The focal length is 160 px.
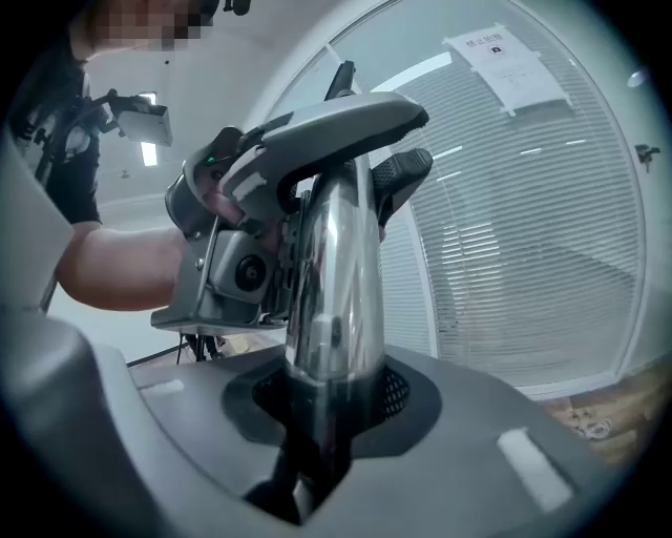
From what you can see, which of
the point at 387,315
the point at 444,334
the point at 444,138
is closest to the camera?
the point at 444,138

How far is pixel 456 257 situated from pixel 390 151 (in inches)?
20.24

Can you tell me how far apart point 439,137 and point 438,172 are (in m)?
0.147

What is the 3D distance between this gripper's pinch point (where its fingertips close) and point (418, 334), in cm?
75.8

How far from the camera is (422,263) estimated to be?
610 millimetres

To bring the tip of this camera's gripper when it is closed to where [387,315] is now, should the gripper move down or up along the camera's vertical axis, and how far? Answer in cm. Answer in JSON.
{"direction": "down", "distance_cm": 21.1}

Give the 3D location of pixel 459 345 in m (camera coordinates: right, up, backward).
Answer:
(0.551, -0.364, -0.562)

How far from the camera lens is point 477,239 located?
46.0cm

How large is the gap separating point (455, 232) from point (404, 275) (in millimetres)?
276

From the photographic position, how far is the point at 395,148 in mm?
563

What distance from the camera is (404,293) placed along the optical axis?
691mm

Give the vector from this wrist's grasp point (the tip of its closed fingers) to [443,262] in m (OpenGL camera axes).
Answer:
(0.430, 0.061, -0.452)

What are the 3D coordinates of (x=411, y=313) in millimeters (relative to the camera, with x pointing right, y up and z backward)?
(350, -233, -688)

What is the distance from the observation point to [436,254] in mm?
571

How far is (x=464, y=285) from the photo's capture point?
51.9cm

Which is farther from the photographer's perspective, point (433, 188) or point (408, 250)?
point (408, 250)

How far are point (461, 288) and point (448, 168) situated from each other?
461 mm

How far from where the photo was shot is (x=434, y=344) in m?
0.633

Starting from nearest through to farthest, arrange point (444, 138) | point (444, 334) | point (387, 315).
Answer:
1. point (444, 138)
2. point (444, 334)
3. point (387, 315)

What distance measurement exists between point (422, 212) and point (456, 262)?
0.233 metres

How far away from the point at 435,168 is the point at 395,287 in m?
0.531

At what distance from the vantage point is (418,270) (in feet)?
2.062

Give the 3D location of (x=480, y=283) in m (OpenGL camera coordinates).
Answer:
(0.545, -0.072, -0.478)

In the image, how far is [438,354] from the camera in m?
0.630

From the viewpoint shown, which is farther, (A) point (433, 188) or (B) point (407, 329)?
(B) point (407, 329)

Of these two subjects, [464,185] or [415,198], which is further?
[415,198]
